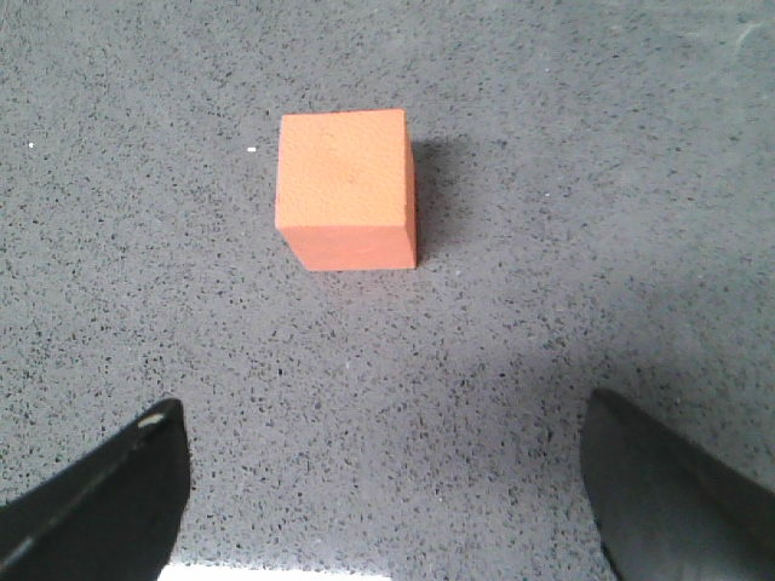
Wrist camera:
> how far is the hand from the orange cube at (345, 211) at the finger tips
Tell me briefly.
About 0.166 m.
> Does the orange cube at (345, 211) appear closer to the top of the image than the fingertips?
Yes.
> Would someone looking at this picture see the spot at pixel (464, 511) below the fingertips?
Yes.
